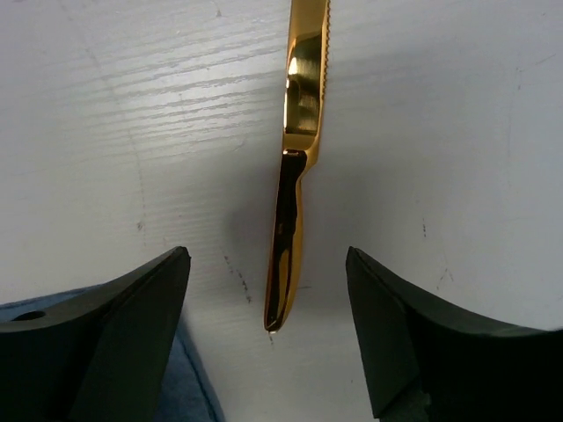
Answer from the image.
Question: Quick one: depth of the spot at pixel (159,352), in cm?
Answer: 11.3 cm

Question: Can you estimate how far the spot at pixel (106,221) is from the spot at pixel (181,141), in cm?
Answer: 6.3 cm

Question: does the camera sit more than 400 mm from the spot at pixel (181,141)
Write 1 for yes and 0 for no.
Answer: 0

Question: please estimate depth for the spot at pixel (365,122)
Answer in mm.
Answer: 175 mm

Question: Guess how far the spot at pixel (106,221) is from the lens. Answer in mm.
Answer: 191 mm

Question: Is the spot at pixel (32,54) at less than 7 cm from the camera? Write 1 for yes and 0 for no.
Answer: 0

